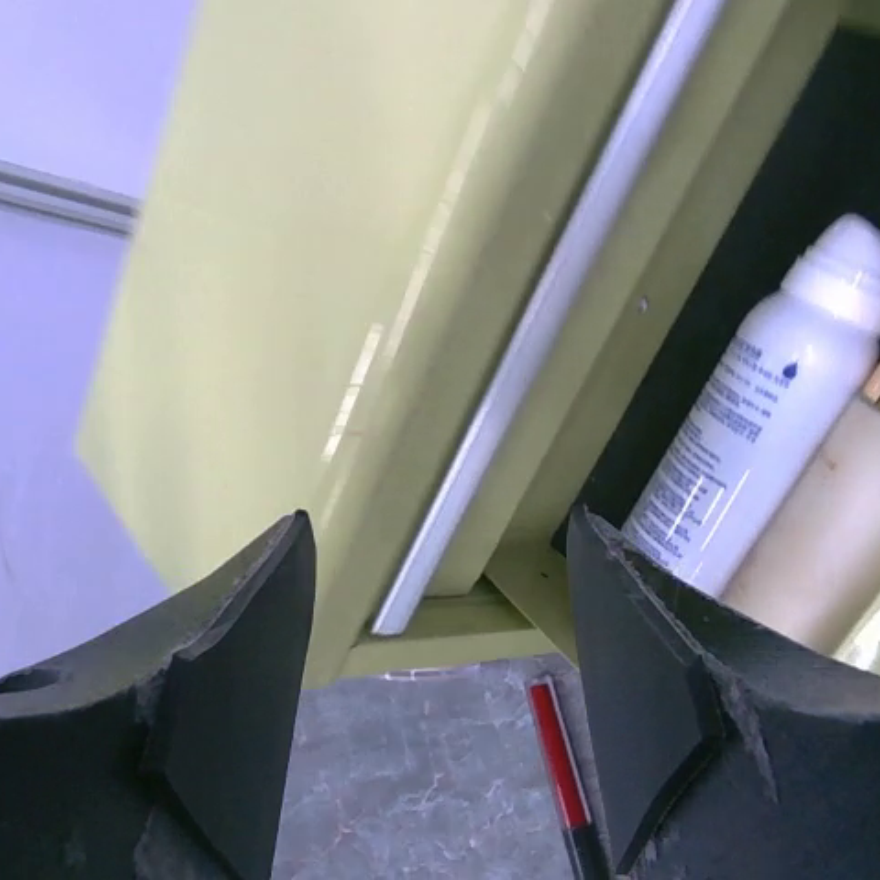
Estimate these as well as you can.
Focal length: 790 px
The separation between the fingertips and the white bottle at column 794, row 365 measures 14 cm.
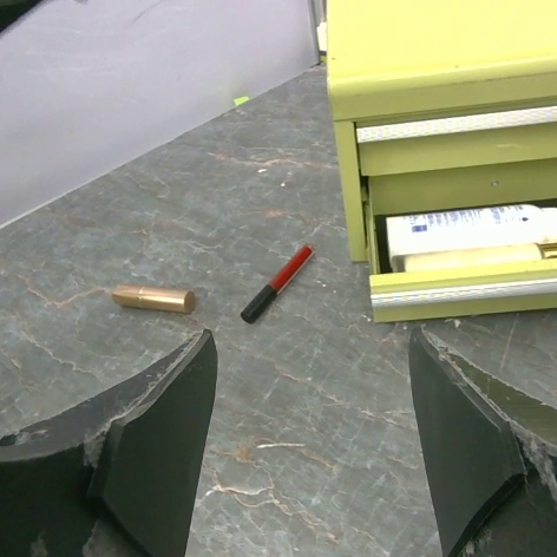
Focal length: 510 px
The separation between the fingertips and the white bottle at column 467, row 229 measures 30 cm.
